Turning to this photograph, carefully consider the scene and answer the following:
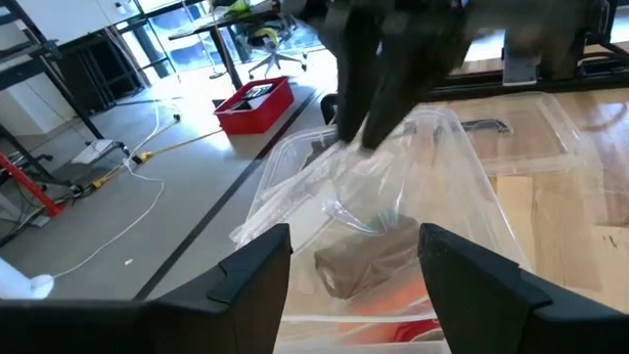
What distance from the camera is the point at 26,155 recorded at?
265.5cm

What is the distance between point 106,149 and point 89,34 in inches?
70.57

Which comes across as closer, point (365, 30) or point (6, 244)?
point (365, 30)

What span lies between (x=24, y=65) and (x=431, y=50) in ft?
10.84

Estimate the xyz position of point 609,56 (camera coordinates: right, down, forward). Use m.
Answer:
(0.492, -0.201, 0.548)

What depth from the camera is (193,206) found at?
2056 millimetres

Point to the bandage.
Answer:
[356, 263]

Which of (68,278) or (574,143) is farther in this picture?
(68,278)

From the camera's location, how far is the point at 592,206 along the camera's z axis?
1.190ft

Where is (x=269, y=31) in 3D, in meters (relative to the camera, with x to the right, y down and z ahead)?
(-0.449, -1.454, 3.316)

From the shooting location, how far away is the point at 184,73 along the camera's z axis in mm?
4693

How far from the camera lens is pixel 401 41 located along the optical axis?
0.625 ft

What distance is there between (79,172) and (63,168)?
0.26 meters

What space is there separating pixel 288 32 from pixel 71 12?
2.45 m

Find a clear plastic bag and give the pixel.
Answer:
(395, 189)

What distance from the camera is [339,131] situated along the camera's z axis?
9.36 inches

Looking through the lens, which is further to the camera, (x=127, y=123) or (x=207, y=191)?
(x=127, y=123)

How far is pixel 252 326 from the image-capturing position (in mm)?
66

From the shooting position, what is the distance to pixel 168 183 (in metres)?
2.40
